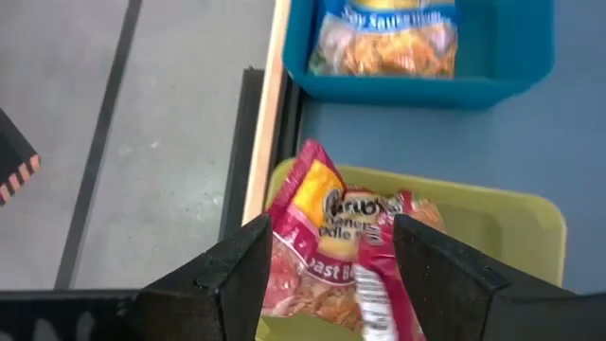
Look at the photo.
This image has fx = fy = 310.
Prompt: the camera and the red noodle packet located at <342, 256> less than 10 centimetres apart? Yes or no?
Response: no

Prompt: the camera and the point at <451, 171> less than 50 centimetres apart? Yes or no?
Response: yes

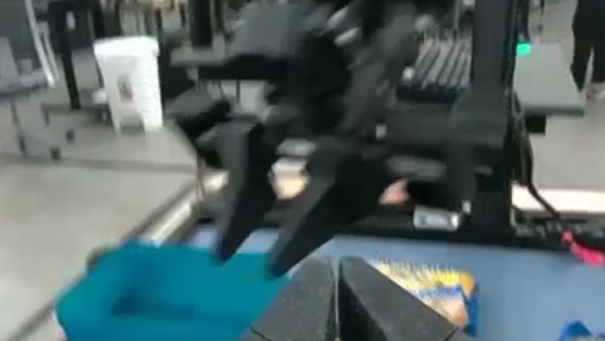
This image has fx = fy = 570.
Prompt: the camera and the blue bin located at <162, 306> less than 100 centimetres apart? Yes or no?
Response: yes

Prompt: the camera and the point at <333, 44> less than 10 centimetres apart? Yes or no?
Response: no

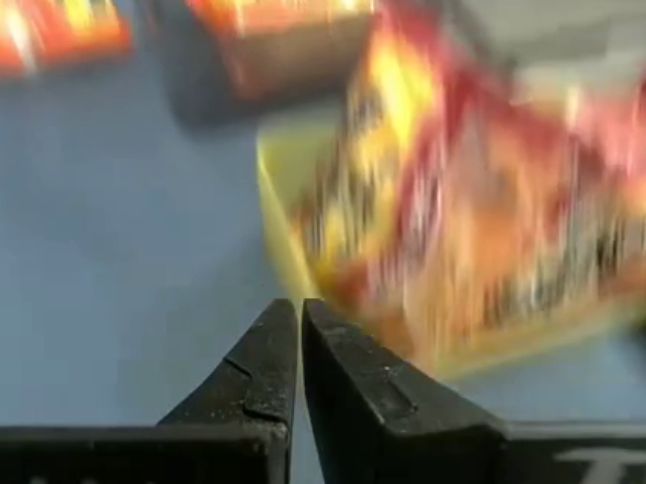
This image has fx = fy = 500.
Prompt: the camera and the point at <506, 413> less than 20 centimetres apart? Yes or no?
Response: no

Prompt: the camera and the point at <102, 274> less than 30 centimetres apart? Yes or no?
Response: yes

